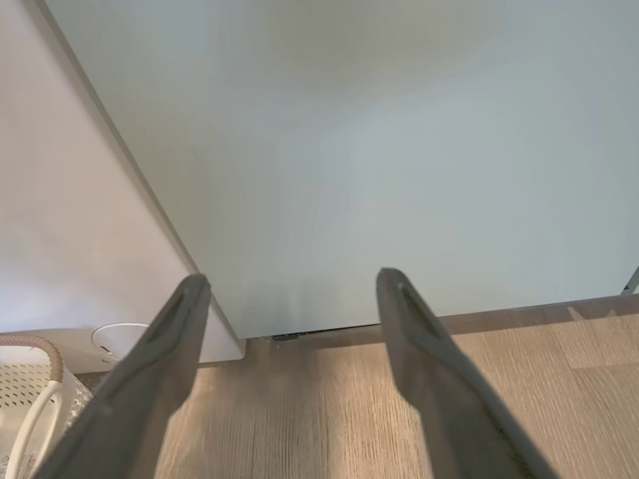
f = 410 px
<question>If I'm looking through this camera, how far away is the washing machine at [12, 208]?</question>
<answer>Maybe 30.2 cm.</answer>
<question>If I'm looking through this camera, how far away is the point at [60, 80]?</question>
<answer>Maybe 22.9 cm.</answer>
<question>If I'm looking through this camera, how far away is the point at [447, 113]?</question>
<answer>Maybe 26.7 cm.</answer>
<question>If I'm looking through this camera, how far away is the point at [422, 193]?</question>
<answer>Maybe 31.7 cm.</answer>
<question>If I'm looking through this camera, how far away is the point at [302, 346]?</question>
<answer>Maybe 54.5 cm.</answer>
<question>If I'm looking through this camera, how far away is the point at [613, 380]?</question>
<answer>Maybe 47.0 cm.</answer>
